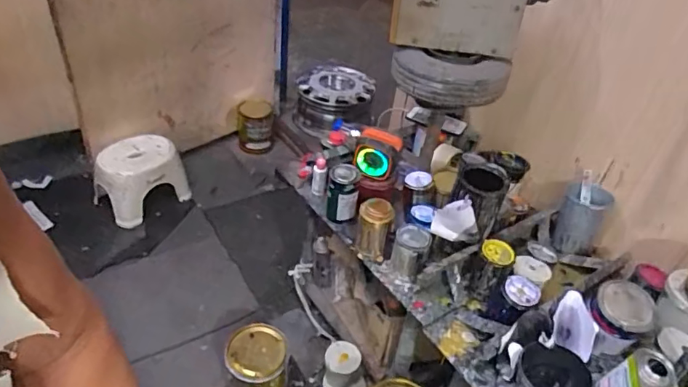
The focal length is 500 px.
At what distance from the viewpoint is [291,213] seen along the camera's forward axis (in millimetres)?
2023

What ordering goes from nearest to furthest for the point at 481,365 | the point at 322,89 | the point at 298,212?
the point at 481,365 → the point at 298,212 → the point at 322,89

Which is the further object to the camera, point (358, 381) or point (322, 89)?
point (322, 89)

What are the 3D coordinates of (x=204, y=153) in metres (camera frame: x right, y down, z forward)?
(-0.633, -0.180, 2.269)

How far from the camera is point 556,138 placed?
130.7 cm

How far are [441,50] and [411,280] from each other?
480 mm

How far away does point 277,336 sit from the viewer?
1.333 metres

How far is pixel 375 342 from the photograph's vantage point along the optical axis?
133.0 centimetres

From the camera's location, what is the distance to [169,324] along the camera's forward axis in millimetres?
1590

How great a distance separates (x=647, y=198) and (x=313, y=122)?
1.685 m

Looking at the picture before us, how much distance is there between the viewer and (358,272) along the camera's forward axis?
1.369 metres

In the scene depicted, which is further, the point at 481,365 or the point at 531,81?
the point at 531,81

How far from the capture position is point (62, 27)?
1620mm

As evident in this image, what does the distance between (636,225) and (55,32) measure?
1.786 meters

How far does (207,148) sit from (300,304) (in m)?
1.005

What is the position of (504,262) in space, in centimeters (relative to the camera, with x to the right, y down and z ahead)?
(32.1, 13.8, 100.0)

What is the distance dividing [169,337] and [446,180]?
97.6 cm

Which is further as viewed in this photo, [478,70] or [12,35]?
[12,35]

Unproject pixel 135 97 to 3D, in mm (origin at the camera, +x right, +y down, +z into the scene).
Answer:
(-793, -364, 1901)

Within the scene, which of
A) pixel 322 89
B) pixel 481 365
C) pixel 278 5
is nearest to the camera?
pixel 481 365

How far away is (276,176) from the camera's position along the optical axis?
2220mm

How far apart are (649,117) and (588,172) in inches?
6.81

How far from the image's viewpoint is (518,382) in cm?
89.9
